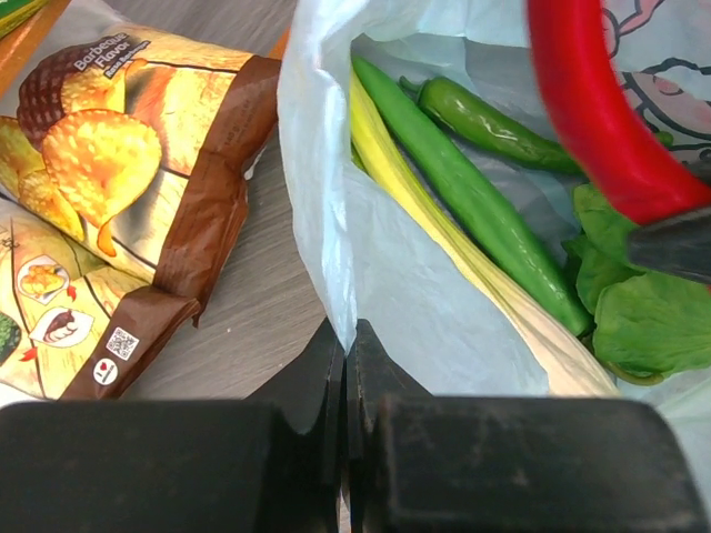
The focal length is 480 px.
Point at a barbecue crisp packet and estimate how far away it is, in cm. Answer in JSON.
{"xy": [122, 143], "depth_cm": 26.7}
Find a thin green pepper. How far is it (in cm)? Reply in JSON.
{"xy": [482, 210], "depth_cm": 30.2}
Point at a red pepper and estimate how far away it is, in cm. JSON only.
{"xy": [642, 180], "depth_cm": 13.7}
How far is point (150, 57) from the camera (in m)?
0.27
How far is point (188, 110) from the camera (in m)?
0.27
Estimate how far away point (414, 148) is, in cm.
31.1
